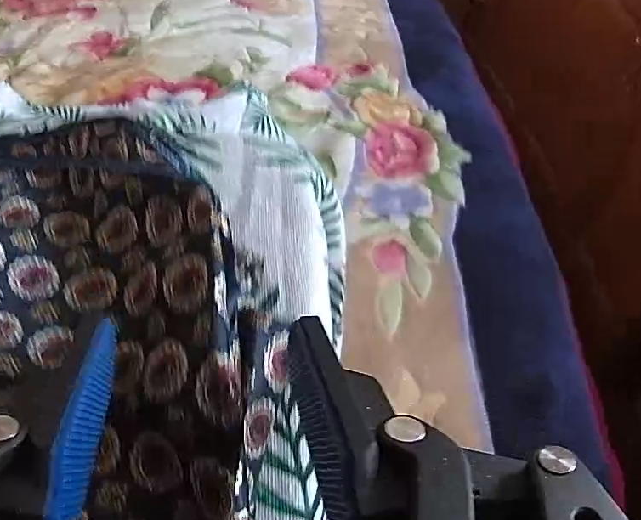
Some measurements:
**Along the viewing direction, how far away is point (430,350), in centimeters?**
Approximately 51.6 centimeters.

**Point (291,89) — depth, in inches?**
Approximately 29.3 inches.

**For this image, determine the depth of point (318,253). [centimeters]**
Approximately 22.6 centimeters.

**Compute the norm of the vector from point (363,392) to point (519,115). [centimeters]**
Approximately 158.6 centimeters.

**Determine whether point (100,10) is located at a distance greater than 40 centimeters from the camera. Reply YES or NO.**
YES.

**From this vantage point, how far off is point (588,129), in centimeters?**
Approximately 117.0 centimeters.

